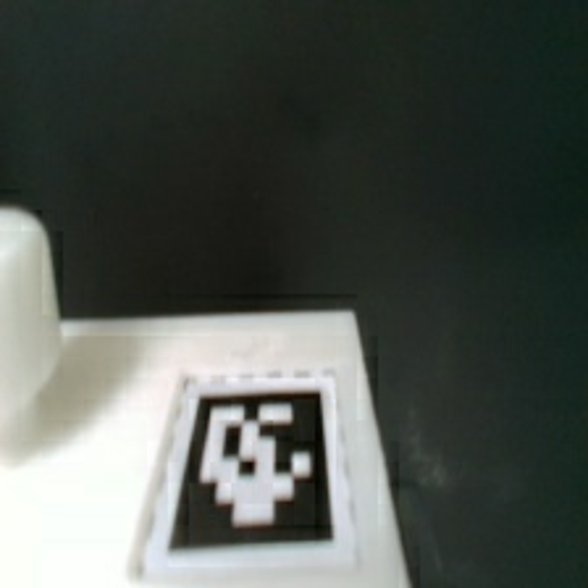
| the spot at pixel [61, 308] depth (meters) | 0.13 |
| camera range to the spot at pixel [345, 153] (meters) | 0.13 |
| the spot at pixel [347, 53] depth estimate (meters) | 0.12 |
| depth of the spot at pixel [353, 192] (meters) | 0.13 |
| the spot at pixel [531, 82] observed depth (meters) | 0.12 |
